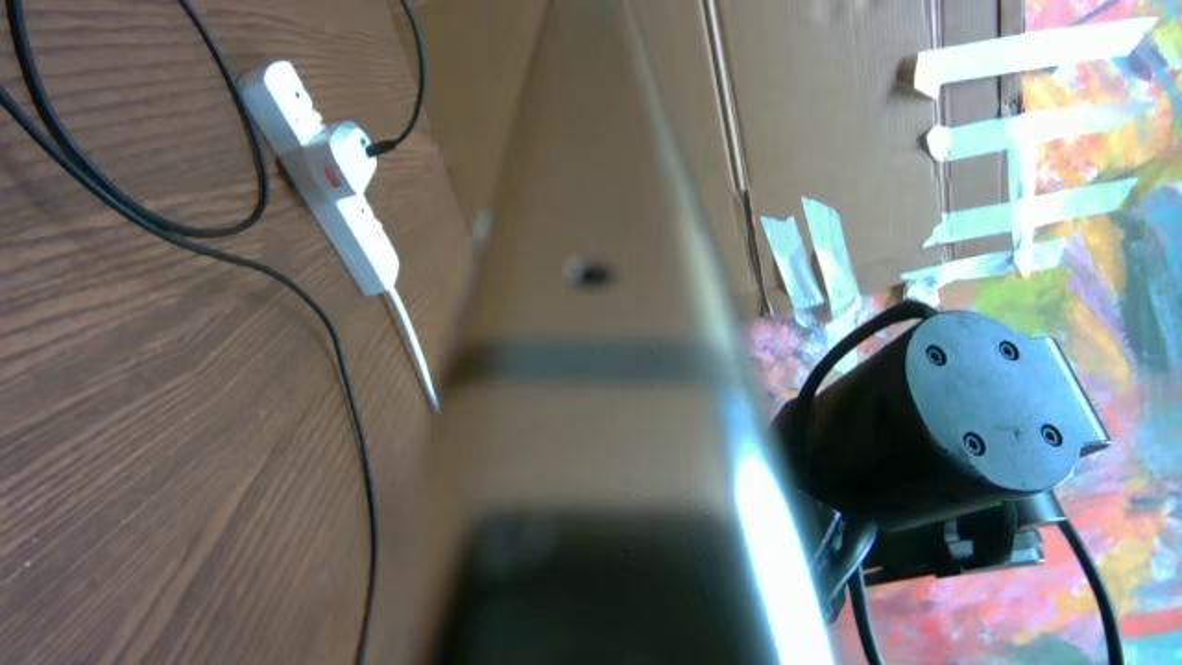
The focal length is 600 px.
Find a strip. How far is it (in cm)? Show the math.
Position in the image: (1037, 211)
Opposite edges: (932, 231), (1127, 195)
Span in the image = sqrt((1127 - 932)^2 + (231 - 195)^2) = 198 px
Actual span ≈ 31.3 cm
Depth = focal length * actual span / span in the image = 600 * 31.3 / 198 = 94.8 cm
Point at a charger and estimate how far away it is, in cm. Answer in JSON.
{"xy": [322, 150], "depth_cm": 46.7}
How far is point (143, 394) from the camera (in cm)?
30.2
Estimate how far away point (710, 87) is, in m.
0.898
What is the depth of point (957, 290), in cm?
103.3
